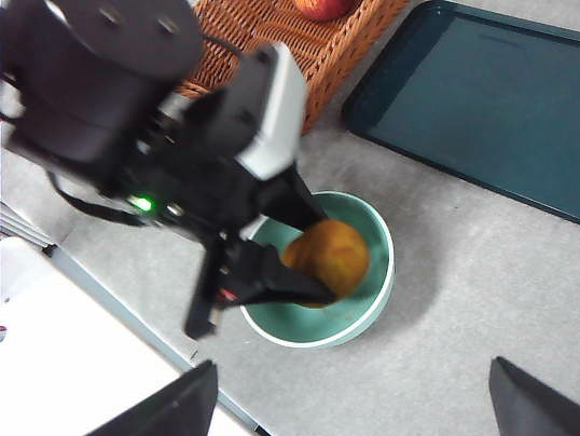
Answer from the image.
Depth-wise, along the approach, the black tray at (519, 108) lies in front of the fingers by 32.0 cm.
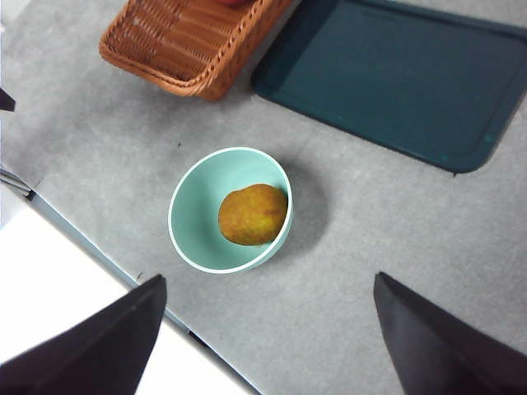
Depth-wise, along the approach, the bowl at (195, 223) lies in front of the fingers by 23.4 cm.
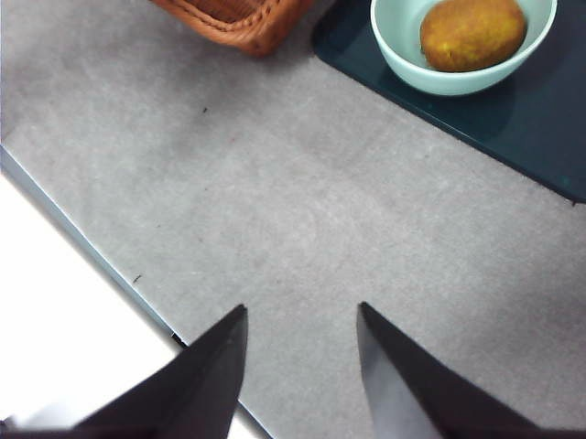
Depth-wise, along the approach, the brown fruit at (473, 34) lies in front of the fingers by 20.5 cm.
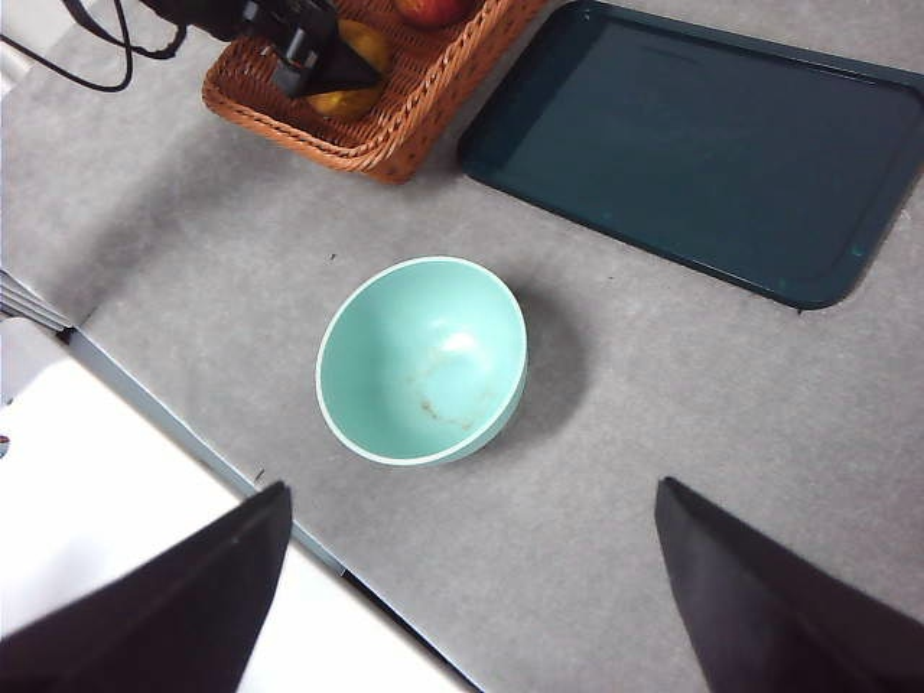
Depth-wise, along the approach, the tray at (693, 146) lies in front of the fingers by 31.9 cm.
